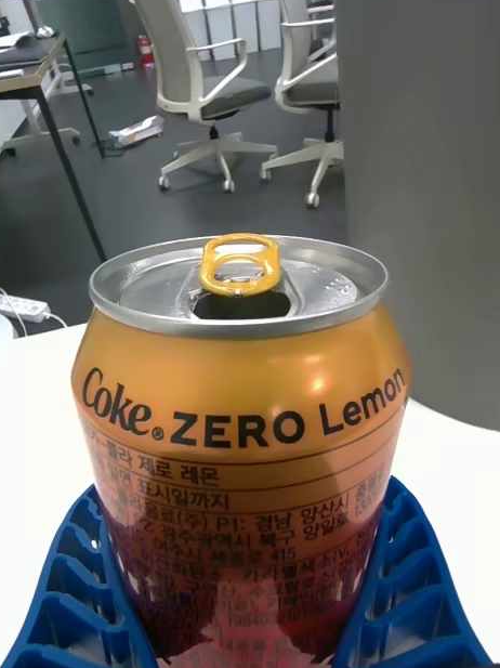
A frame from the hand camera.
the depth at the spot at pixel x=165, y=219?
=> 2.020 metres or so.
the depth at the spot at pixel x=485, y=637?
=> 0.144 metres or so.
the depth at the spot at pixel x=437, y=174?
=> 0.142 metres or so.
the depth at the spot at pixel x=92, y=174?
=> 2.575 metres or so.
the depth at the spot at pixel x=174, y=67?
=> 1.896 metres or so.
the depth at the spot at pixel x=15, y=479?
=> 0.212 metres or so.
